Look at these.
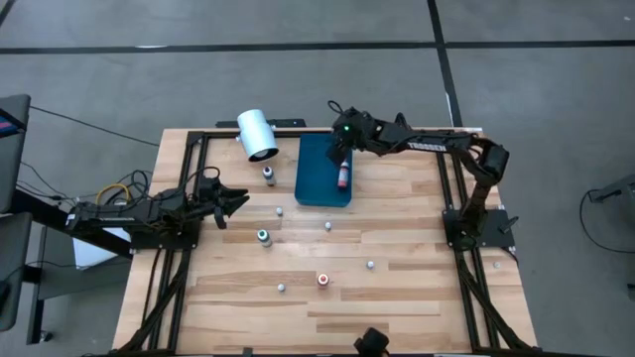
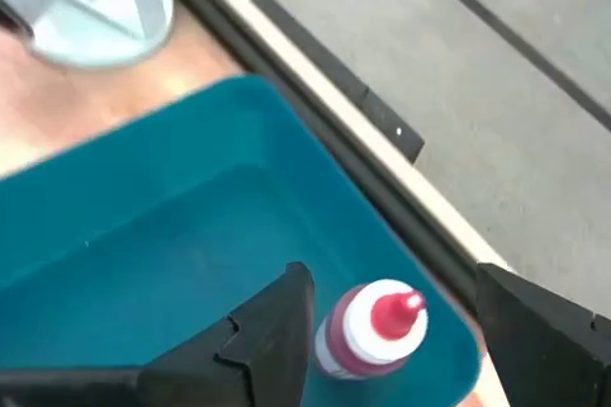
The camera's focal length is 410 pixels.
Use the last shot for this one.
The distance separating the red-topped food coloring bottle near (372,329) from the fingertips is 4.0 cm.
